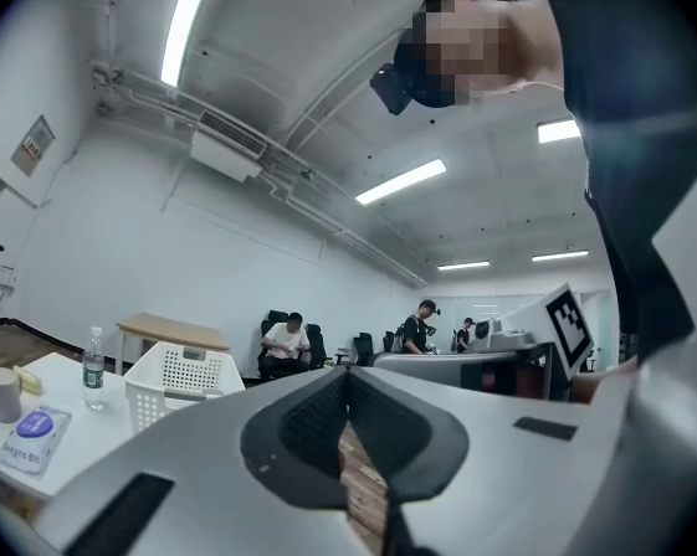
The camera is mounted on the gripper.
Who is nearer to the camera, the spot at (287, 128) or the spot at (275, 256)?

the spot at (287, 128)

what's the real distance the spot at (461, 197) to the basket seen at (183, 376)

around 4.06 m

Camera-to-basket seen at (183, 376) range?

around 0.45 m

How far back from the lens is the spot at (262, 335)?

around 2.47 m

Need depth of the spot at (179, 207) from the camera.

around 1.89 m

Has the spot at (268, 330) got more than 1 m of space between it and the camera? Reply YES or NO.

YES

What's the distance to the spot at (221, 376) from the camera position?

around 0.53 m

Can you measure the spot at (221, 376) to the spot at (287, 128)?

around 2.82 m

